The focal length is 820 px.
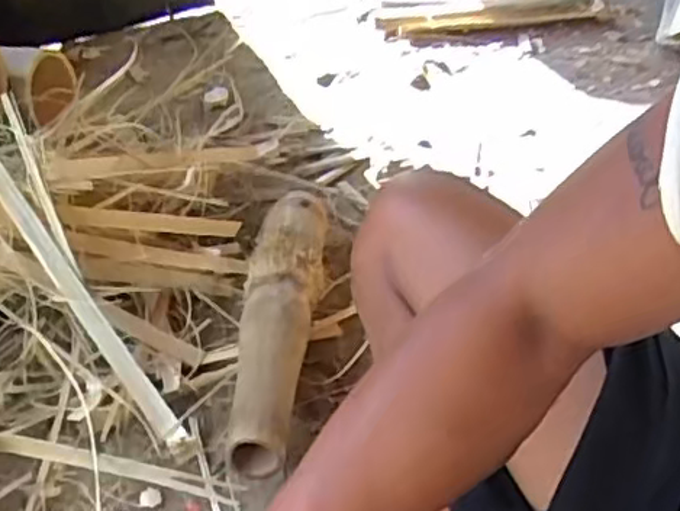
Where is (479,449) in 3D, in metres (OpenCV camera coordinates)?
(0.070, 0.098, 0.414)

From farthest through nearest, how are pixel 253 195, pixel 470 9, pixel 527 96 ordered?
pixel 470 9
pixel 527 96
pixel 253 195

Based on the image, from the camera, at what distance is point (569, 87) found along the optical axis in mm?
1600

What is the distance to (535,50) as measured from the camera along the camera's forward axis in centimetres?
175.7

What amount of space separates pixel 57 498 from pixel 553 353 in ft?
1.898

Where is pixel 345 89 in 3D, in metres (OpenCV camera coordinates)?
(0.011, -0.320, 1.572)

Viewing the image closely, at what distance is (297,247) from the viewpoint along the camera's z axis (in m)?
0.986

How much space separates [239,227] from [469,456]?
711 mm

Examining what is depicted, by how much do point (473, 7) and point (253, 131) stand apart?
2.526 ft

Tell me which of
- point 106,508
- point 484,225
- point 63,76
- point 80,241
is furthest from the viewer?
point 63,76

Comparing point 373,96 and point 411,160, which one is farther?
point 373,96

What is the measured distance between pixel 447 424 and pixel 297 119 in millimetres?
1127

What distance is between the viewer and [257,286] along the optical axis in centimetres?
93.3

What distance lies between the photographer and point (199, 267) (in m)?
1.019

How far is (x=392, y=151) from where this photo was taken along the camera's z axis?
1322 mm

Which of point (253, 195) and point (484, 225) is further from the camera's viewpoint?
point (253, 195)

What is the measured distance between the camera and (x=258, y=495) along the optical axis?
777 millimetres

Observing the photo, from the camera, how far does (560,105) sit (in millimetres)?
1507

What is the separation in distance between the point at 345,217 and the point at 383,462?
2.673 ft

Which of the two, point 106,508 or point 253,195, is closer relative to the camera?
point 106,508

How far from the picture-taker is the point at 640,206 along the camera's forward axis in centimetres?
32.8

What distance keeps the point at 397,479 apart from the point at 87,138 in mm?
732

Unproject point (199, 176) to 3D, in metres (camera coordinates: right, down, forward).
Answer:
(-0.186, -0.104, 1.072)
